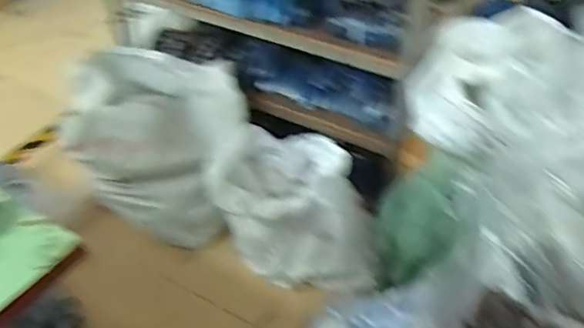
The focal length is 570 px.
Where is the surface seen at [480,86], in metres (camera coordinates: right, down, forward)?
(0.458, -0.188, 1.373)

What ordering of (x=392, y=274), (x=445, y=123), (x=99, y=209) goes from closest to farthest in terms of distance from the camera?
(x=445, y=123) < (x=392, y=274) < (x=99, y=209)

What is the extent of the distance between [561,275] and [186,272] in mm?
1286

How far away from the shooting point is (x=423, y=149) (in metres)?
1.58

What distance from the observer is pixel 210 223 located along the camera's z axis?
192.3cm

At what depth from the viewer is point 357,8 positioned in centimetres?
177.6

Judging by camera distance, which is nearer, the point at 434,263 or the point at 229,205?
the point at 434,263

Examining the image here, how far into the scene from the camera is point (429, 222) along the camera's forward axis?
157.0cm

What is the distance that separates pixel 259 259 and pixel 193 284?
0.745ft

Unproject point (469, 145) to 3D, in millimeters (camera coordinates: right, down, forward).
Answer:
(451, -46, 1435)

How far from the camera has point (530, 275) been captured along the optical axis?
31.76 inches

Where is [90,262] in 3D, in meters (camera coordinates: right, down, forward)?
(-0.697, 0.343, 1.955)

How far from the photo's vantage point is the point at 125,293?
1.82 m

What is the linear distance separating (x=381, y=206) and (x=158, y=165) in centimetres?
71.9

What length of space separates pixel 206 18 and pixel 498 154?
105.9 cm

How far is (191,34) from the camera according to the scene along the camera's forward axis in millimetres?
2090

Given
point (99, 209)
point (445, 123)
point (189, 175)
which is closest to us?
point (445, 123)

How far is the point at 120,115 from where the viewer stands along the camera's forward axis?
1.85 metres

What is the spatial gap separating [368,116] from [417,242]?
0.48 metres

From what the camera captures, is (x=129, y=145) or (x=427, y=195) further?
(x=129, y=145)

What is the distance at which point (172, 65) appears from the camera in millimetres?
1972

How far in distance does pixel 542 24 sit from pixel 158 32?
55.98 inches
